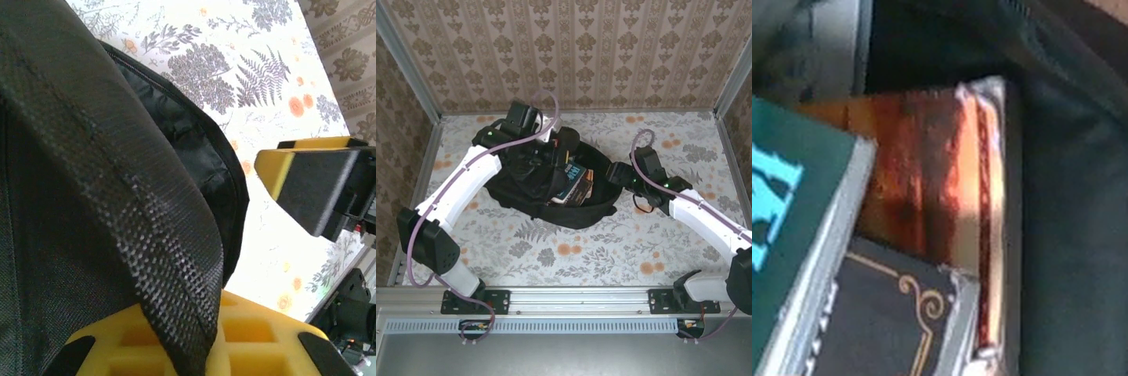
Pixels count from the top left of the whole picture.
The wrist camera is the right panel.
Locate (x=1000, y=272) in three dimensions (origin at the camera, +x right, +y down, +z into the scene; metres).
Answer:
(0.020, 0.027, 0.242)

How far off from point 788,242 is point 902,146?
0.05 meters

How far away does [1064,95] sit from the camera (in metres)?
0.26

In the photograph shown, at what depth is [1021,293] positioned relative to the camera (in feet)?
0.85

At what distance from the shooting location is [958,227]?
252 millimetres

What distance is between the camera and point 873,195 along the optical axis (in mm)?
271

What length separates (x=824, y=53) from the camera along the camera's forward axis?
1.059 feet

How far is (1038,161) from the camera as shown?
0.27 metres

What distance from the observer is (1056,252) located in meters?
0.26

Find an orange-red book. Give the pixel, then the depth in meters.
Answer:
(928,176), 0.261 meters

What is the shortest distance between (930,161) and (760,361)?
0.08 metres

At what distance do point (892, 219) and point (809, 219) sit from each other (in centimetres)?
3.8

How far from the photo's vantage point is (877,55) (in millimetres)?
311

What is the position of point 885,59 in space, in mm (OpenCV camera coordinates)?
(-22, -53, 309)
